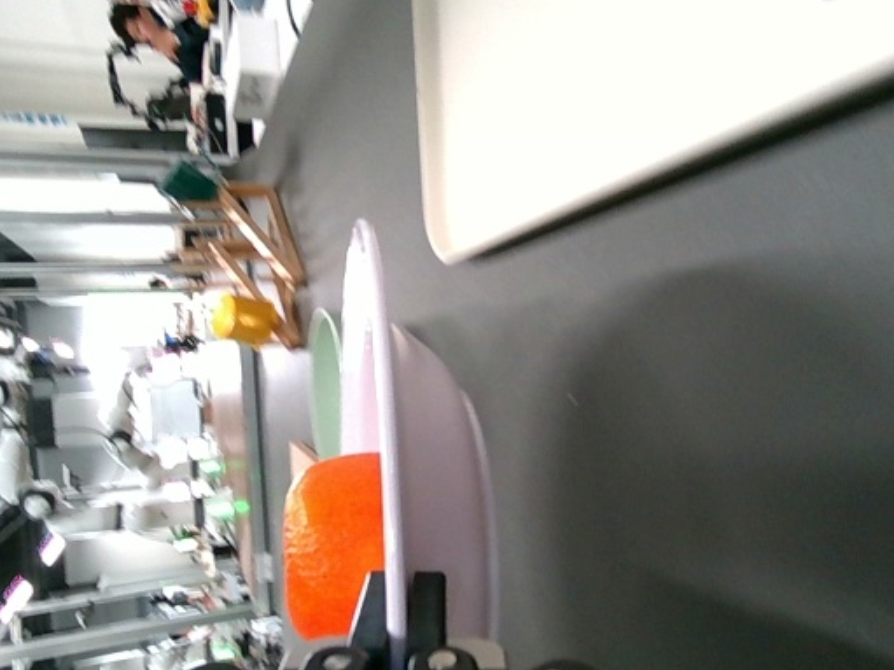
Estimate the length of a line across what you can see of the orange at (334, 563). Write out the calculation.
True size ≈ 5.3 cm
Edge pixels: (330, 458), (337, 633)
Size in the image = √((337 − 330)² + (633 − 458)²) = 175 px
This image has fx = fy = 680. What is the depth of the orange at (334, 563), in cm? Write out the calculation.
Depth = focal length × true size / size in the image = 680 × 5.3 / 175 = 20.6 cm
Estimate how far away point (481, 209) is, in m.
0.36
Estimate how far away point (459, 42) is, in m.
0.38
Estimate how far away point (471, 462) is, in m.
0.17
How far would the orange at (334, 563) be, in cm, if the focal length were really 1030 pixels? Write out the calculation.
Depth = focal length × true size / size in the image = 1030 × 5.3 / 175 = 31.2 cm
